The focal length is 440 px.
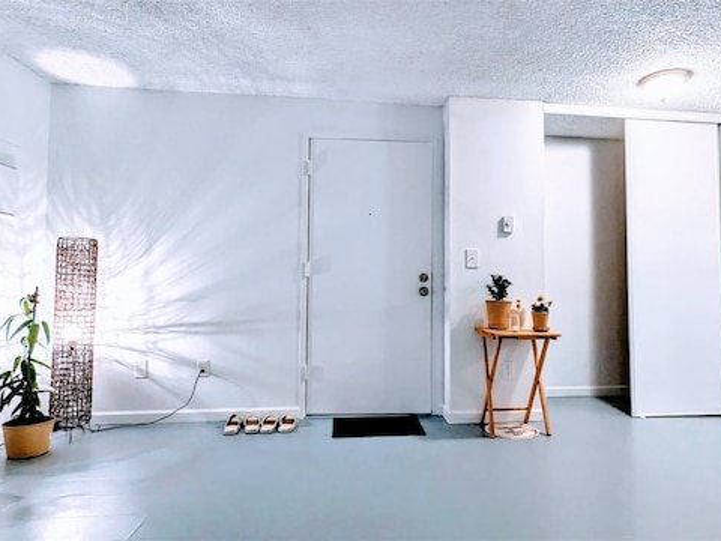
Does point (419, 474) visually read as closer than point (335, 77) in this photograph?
Yes

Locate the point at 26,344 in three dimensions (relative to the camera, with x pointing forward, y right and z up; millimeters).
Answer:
(2625, -1878, -421)

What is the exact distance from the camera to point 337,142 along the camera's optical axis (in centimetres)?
308

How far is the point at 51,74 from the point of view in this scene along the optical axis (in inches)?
114

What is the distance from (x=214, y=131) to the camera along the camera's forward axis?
10.0ft

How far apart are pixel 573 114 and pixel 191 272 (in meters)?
2.91

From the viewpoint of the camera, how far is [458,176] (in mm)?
2930

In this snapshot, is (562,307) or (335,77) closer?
(335,77)

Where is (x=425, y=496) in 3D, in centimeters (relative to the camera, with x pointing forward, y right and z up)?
(188, 29, -99)

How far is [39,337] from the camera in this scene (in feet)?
9.55

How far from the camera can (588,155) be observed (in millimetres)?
3616

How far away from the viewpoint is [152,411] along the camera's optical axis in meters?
2.97

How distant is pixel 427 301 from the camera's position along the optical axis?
3067mm

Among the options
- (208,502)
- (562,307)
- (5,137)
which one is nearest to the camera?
(208,502)

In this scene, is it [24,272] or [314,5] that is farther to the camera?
[24,272]

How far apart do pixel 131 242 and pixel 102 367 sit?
832mm

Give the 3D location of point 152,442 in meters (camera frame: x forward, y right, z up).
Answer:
(2.62, -1.19, -1.00)

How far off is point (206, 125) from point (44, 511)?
2.30 m

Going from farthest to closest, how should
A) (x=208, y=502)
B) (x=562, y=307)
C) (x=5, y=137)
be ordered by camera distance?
1. (x=562, y=307)
2. (x=5, y=137)
3. (x=208, y=502)

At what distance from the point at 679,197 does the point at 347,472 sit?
2.99m

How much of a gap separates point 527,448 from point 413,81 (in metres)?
2.32

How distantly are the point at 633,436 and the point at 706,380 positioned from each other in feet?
3.11

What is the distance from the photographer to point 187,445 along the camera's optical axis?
2560 mm
